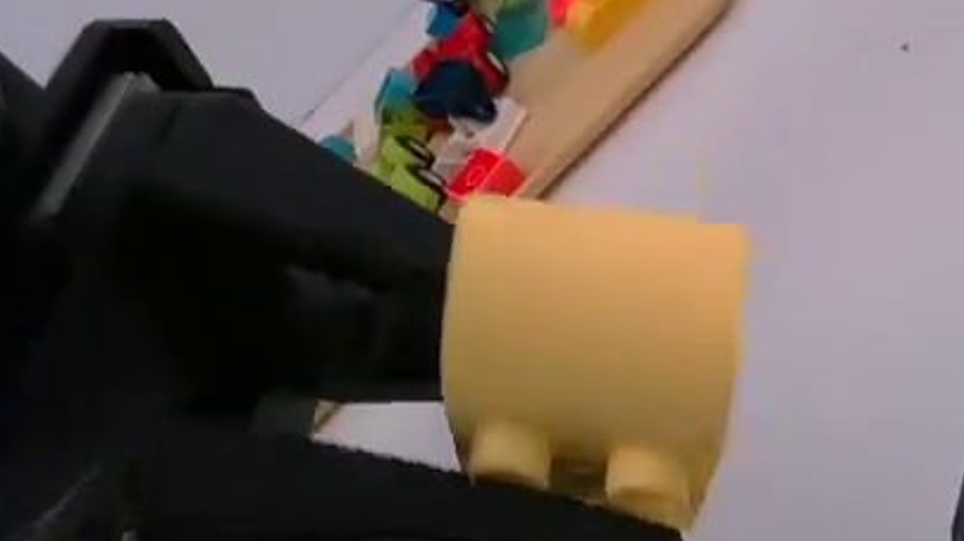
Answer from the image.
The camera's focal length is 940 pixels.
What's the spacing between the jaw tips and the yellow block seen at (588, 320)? About 1.9 centimetres
